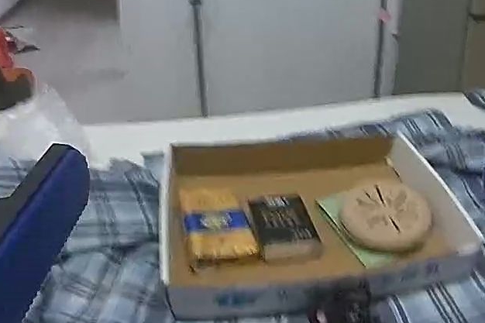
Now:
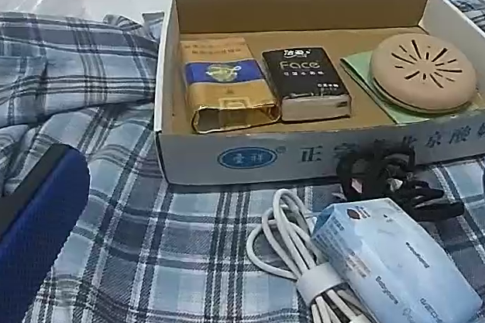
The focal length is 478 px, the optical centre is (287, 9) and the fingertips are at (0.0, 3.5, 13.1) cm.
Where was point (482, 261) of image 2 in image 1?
out of view
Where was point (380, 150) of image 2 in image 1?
[340, 293]
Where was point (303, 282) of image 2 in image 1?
out of view
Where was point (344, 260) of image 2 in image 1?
out of view
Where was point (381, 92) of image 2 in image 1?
[347, 234]
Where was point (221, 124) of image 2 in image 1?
[215, 266]
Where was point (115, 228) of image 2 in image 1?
out of view
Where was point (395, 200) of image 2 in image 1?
out of view
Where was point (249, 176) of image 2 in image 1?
[238, 311]
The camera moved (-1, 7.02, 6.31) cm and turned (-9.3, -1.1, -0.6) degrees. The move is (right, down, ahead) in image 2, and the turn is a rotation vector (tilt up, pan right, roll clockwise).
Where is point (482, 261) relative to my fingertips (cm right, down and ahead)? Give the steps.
In image 1: out of view, so can't triangulate
Depth ≈ 20.9 cm
Right of the camera ≈ 10.2 cm
Down from the camera ≈ 13.2 cm
Offset = (right, down, depth) - fingertips = (10.2, 13.2, 20.9) - (0.0, 3.5, 13.1) = (10.2, 9.7, 7.8) cm
Between the fingers? no
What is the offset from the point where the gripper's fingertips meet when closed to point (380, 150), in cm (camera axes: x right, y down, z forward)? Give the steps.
In image 1: (340, 293)
Lens distortion: too large to triangulate
Depth ≈ 25.8 cm
Right of the camera ≈ 5.2 cm
Down from the camera ≈ 8.0 cm
Offset = (right, down, depth) - fingertips = (5.2, 8.0, 25.8) - (0.0, 3.5, 13.1) = (5.2, 4.5, 12.7) cm
Between the fingers? no
